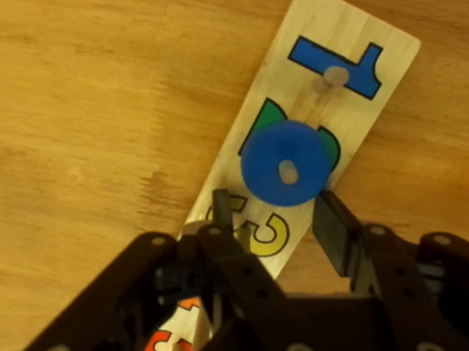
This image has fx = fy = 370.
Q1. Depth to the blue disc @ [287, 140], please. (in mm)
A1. 153 millimetres

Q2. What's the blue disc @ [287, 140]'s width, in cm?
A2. 3.7 centimetres

